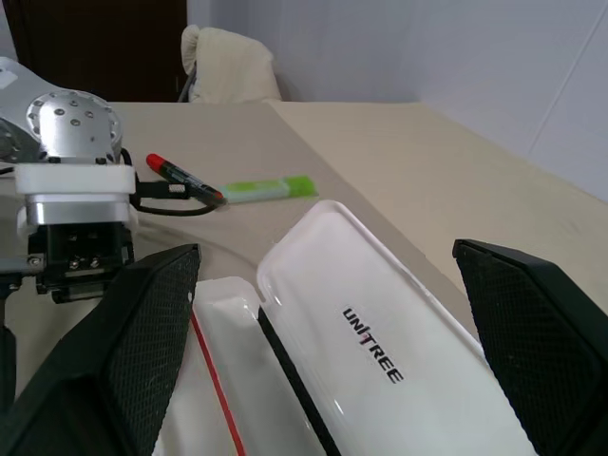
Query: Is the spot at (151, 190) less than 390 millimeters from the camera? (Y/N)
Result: Y
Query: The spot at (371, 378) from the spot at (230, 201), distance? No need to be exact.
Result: around 250 millimeters
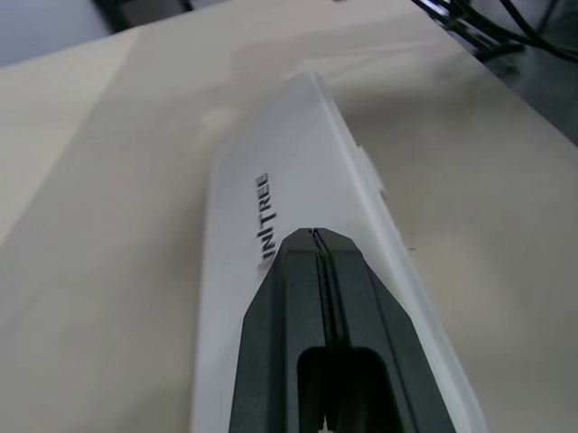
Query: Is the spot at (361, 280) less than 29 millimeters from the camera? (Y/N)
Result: N
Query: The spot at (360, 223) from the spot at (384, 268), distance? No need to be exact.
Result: around 18 millimeters
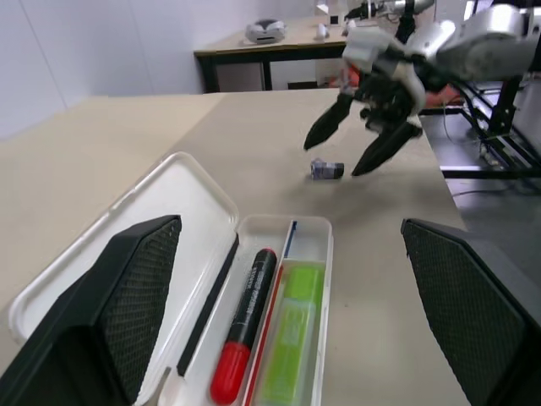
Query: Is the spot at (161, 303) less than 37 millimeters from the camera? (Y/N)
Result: N
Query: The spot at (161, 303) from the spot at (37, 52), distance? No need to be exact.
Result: around 833 millimeters
